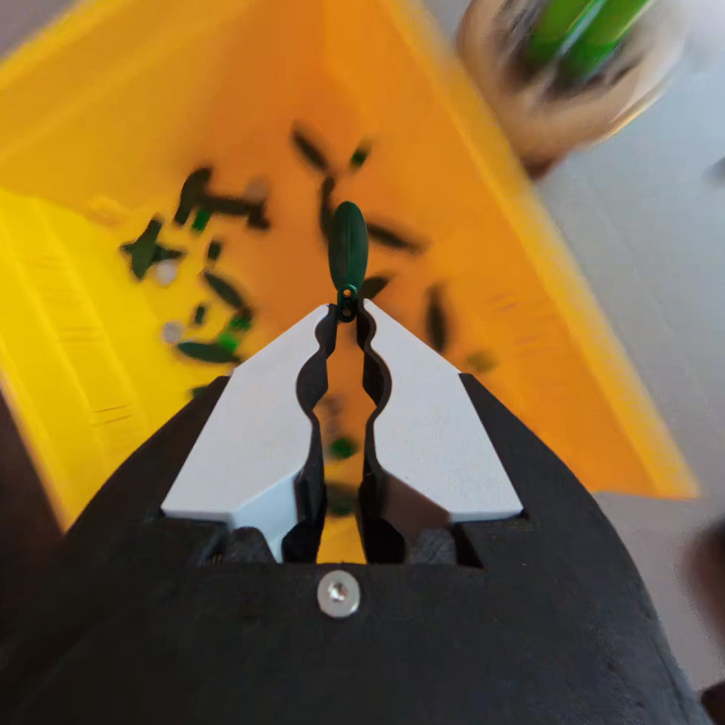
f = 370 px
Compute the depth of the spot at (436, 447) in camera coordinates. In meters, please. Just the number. 0.078
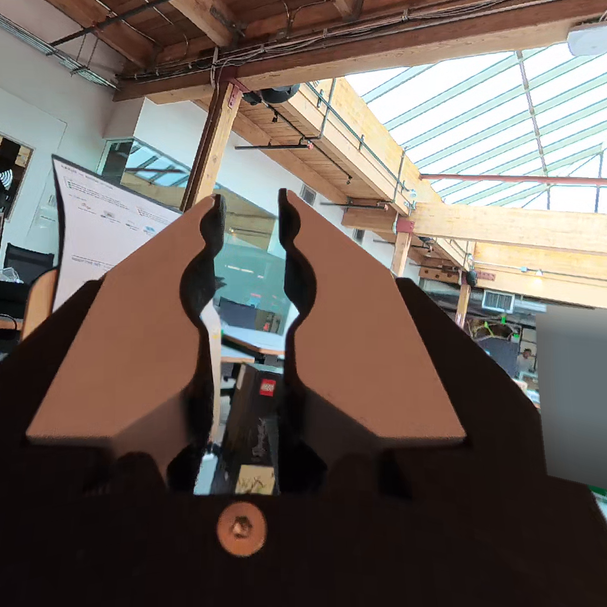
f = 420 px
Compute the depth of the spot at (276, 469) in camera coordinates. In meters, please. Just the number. 0.722
